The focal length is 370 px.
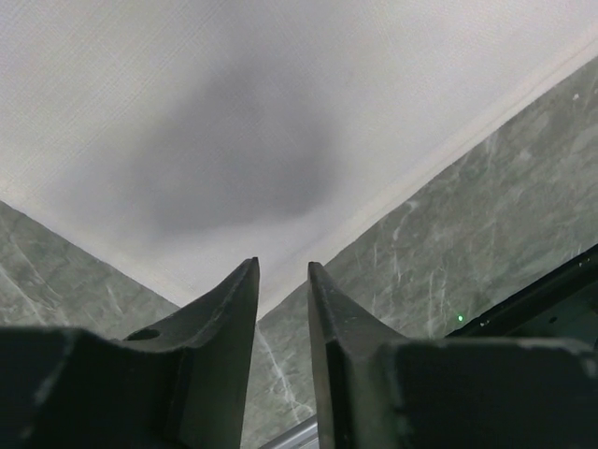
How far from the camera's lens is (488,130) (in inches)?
6.97

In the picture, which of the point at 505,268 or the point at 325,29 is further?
the point at 505,268

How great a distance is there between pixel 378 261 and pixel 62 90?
16.5 centimetres

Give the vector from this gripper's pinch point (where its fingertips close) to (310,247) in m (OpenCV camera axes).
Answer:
(0.013, -0.007, 0.040)

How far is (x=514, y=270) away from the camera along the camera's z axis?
0.237 m

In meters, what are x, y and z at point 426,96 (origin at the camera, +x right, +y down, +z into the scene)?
(0.057, -0.057, 0.161)

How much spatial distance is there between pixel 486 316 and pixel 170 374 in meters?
0.252

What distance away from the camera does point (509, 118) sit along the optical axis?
0.176 metres

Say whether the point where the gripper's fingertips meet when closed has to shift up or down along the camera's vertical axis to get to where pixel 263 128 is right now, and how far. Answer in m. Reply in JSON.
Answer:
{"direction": "up", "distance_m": 0.059}

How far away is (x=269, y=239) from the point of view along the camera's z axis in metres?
0.182

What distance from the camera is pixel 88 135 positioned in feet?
0.455

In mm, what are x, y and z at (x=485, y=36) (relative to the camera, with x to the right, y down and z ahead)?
(79, -80, 153)

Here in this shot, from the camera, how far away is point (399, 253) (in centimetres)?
20.6

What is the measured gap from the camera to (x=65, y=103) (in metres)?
0.131

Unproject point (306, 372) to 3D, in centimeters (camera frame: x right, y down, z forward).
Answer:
(0.6, 9.7, 24.4)

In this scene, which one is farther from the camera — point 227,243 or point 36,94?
point 227,243

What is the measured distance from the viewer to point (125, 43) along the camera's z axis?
126mm

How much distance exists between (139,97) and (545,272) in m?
0.265

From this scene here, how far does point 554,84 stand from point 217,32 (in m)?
0.157

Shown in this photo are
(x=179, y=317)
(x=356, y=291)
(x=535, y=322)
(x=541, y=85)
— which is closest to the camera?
(x=179, y=317)

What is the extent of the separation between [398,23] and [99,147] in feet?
0.416

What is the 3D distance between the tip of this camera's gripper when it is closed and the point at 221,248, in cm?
4.3

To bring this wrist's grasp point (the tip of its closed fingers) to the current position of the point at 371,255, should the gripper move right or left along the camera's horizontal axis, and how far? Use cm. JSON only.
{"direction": "right", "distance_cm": 4.7}

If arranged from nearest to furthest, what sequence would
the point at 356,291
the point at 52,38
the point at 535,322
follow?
1. the point at 52,38
2. the point at 356,291
3. the point at 535,322

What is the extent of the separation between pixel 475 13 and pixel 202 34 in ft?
0.358

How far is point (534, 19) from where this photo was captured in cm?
15.3
